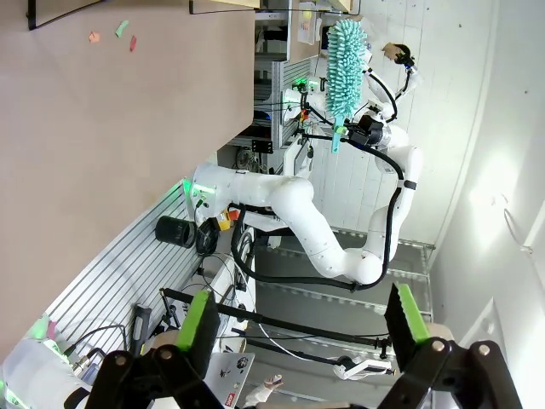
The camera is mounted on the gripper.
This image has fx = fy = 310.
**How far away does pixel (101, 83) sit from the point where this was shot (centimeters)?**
It's 40.0 centimeters away.

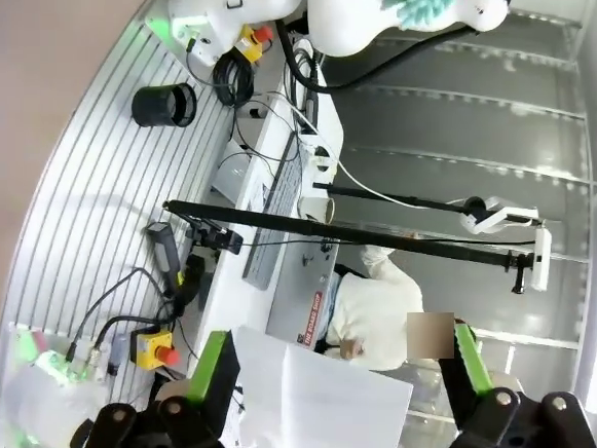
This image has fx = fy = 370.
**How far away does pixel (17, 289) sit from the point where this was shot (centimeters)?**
It's 45.0 centimeters away.

